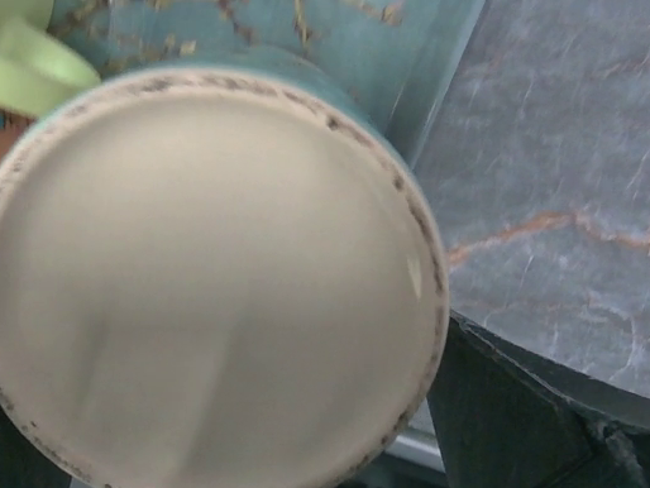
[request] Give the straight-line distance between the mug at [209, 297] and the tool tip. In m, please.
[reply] It measures 0.067 metres.
